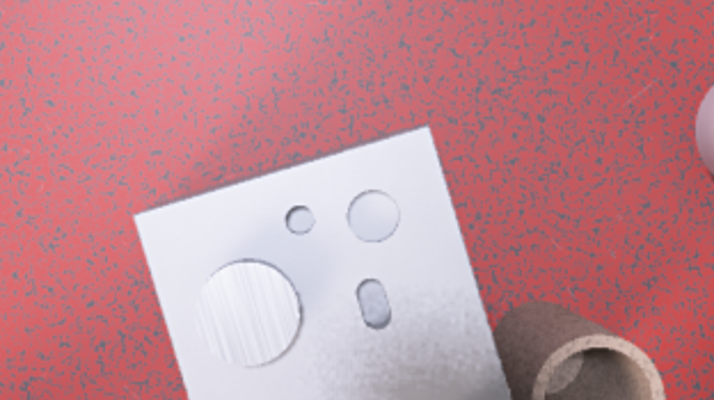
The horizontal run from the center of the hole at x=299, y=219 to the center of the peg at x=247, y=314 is 3 centimetres.
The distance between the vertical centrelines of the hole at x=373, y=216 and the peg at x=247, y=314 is 4 centimetres.
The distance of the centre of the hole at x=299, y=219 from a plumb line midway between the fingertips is 2 centimetres.
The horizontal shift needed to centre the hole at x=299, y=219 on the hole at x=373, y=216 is 2 centimetres.
